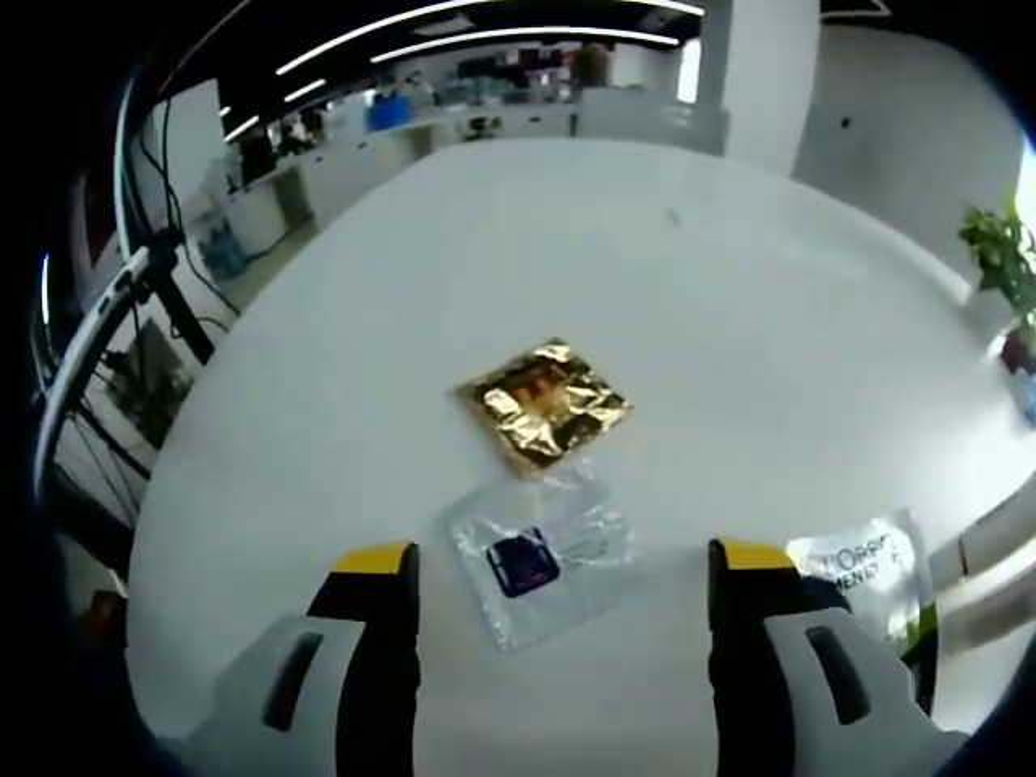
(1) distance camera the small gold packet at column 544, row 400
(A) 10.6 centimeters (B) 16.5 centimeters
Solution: B
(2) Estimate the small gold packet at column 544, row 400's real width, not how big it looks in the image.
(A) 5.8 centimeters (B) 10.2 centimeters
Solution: A
